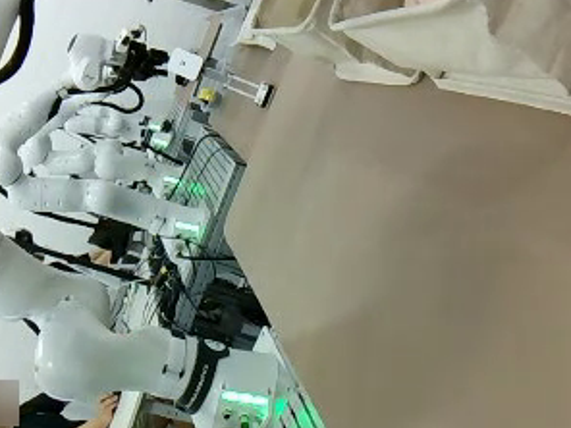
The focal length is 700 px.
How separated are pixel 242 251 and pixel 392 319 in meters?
0.530

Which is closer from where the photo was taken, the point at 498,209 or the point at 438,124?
the point at 498,209

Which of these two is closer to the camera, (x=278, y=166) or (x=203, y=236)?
(x=278, y=166)

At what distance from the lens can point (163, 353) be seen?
1077 mm

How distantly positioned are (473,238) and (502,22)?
0.617 feet

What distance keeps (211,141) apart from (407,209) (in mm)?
2388

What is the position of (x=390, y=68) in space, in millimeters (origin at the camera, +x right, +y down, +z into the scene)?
(108, -150, 704)

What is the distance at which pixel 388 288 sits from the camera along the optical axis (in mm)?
610

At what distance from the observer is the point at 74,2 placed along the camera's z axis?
4425mm

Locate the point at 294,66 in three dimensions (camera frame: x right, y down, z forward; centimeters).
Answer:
(1.7, -25.8, 120.7)

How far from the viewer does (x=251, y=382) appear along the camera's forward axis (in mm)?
1107

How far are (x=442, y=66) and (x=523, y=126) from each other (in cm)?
7.7

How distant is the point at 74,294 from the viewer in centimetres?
100.7

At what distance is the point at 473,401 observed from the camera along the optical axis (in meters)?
0.441

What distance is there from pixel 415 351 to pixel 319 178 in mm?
388

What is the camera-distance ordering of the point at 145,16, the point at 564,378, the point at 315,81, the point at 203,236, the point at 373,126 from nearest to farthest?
the point at 564,378, the point at 373,126, the point at 315,81, the point at 203,236, the point at 145,16

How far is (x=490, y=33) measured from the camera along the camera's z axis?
38.1 cm

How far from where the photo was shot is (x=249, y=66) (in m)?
2.513

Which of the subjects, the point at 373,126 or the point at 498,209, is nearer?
the point at 498,209

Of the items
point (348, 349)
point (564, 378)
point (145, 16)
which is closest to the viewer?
point (564, 378)

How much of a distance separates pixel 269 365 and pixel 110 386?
0.868ft

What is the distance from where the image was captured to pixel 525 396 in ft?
1.307

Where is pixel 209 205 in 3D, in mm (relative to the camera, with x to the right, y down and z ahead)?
(-251, -31, 2315)
